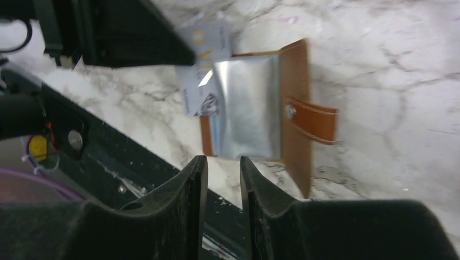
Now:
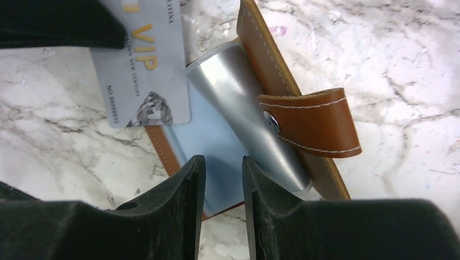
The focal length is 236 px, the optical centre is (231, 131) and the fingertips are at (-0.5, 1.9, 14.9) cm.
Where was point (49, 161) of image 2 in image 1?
[146, 120]
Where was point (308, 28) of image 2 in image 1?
[315, 16]
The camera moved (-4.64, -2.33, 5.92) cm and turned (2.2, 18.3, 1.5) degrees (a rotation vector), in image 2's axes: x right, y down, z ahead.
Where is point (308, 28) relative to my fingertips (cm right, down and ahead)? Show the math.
Match in image 1: (315, 16)
Lens distortion: small
Without the rotation = (315, 16) rotated by (-2.2, -18.3, -1.5) degrees = (233, 32)
Disparity in x = 233 − 308 = -75 px
Pixels from centre = 233 − 231 = 2 px
Depth = (focal length × move right − pixels from centre × move ahead) ÷ disparity = (236 × (-4.64) − 2 × 5.92) ÷ (-75) = (-1095.04 − 11.84) ÷ (-75) = -1106.88 ÷ (-75) = 14.8 cm
Right of the camera = (x − centre x) × depth ÷ focal length = (308 − 231) × 14.8 ÷ 236 = 4.8 cm
Down from the camera = (y − centre y) × depth ÷ focal length = (28 − 131) × 14.8 ÷ 236 = -6.5 cm
From the fingertips = (right, down, depth) − fingertips = (4.8, -6.5, 14.8) − (-0.5, 1.9, 14.9) = (5.3, -8.4, -0.1) cm
Would the fingertips close on that exact spot? no
